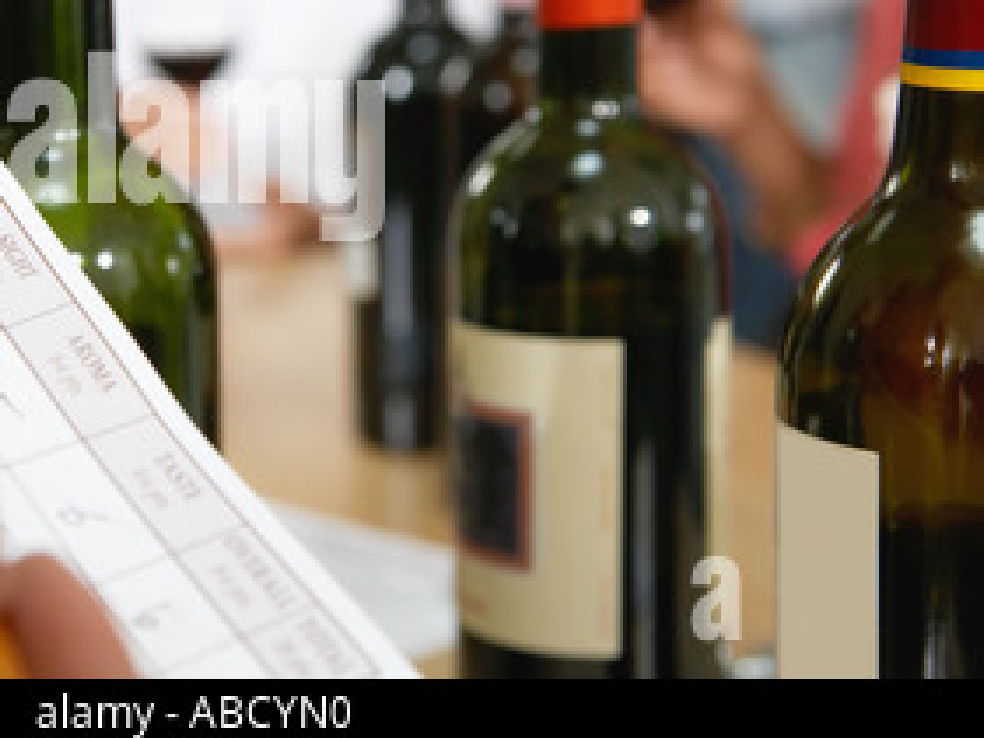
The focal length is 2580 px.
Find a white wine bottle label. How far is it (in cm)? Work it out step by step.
Location: (541, 491)
Edges: (530, 337), (551, 655)
Apparent size = sqrt((551 - 530)^2 + (655 - 337)^2) = 319 px
Physical size ≈ 10.5 cm
Distance from the camera = focal length * physical size / apparent size = 2580 * 10.5 / 319 = 84.9 cm
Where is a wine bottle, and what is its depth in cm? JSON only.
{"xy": [586, 334], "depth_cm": 86.7}
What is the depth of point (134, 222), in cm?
82.4
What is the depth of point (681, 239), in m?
0.880
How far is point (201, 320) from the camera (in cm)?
83.0
